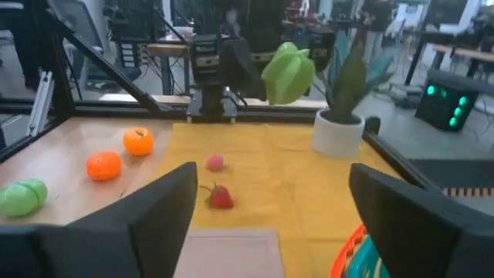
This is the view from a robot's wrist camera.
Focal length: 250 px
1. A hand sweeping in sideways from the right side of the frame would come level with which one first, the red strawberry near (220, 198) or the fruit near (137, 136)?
the red strawberry
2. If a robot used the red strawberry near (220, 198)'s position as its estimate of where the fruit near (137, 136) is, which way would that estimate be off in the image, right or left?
right
